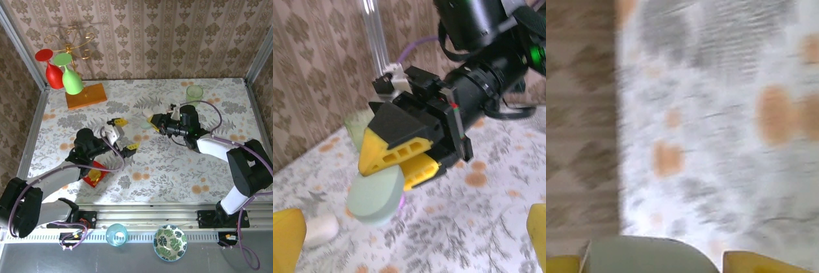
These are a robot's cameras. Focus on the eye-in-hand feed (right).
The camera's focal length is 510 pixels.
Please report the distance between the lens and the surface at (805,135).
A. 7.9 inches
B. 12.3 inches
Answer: B
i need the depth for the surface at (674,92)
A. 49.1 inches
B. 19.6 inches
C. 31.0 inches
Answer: B
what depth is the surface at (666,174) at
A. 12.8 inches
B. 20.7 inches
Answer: B
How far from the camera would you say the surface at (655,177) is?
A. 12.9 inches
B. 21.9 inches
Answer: B
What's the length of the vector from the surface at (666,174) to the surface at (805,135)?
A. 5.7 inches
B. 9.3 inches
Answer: B
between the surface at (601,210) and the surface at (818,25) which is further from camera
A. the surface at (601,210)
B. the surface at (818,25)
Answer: A
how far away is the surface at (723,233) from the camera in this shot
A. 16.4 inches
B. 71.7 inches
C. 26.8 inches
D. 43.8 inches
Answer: A
